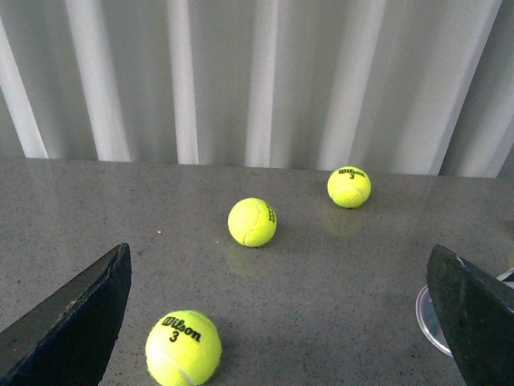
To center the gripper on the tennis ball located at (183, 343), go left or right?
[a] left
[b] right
[a] left
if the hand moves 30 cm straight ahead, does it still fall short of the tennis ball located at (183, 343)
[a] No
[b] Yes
[a] No
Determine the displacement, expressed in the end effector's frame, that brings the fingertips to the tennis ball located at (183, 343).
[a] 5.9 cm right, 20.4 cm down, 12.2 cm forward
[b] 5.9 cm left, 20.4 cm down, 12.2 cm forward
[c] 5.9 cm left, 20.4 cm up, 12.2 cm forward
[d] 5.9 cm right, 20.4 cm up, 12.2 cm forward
[b] 5.9 cm left, 20.4 cm down, 12.2 cm forward
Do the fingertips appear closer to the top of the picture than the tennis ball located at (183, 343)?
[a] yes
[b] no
[a] yes
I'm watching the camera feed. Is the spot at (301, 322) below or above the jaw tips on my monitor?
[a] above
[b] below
[b] below
